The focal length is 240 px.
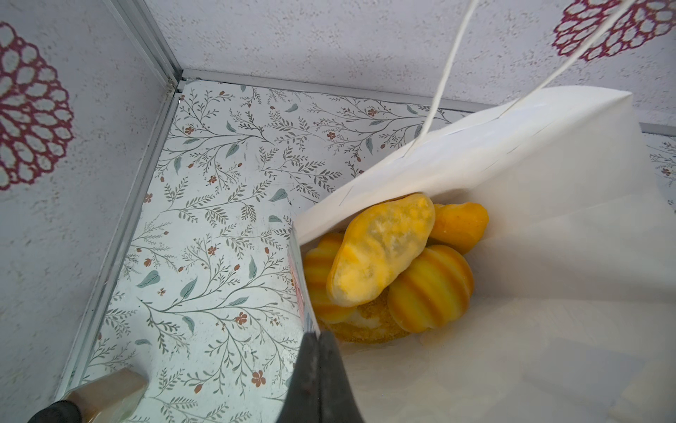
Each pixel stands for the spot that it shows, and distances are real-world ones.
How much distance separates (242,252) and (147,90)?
36.8cm

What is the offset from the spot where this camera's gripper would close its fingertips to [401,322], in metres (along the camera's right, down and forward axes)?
(0.073, 0.042, 0.113)

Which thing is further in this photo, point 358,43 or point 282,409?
point 358,43

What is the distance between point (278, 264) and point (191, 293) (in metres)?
0.131

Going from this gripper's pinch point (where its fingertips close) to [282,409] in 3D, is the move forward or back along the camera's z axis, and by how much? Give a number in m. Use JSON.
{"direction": "back", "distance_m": 0.032}

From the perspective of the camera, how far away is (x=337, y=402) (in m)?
0.064

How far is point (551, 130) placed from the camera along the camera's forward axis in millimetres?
149

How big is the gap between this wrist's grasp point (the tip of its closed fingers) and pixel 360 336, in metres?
0.159

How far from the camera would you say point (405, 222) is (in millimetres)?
211

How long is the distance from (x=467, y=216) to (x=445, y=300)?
75 millimetres

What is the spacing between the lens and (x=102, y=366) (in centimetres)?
32.3

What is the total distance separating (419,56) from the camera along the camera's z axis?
425 mm

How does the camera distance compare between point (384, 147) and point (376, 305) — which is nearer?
point (376, 305)

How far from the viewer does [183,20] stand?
414 millimetres

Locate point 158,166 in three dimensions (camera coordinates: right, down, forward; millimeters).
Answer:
(-278, -70, 414)

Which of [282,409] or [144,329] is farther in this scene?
[144,329]

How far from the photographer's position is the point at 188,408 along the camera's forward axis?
311 mm

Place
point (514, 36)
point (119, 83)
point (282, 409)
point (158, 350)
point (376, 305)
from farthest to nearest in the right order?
1. point (119, 83)
2. point (514, 36)
3. point (158, 350)
4. point (376, 305)
5. point (282, 409)

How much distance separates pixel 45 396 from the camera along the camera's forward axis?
340mm

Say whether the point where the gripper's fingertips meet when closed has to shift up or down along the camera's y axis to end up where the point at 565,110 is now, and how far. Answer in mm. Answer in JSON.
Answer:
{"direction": "up", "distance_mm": 104}

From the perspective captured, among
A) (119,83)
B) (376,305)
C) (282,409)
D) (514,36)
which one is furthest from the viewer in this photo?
(119,83)

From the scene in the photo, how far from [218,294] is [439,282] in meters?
0.300

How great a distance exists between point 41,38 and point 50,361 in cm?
41.1

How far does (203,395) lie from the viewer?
0.315 meters

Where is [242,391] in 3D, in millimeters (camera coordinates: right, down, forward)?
(-101, 228, 318)

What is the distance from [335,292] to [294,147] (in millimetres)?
296

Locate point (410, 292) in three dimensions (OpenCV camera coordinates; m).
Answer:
(0.079, 0.067, 0.204)
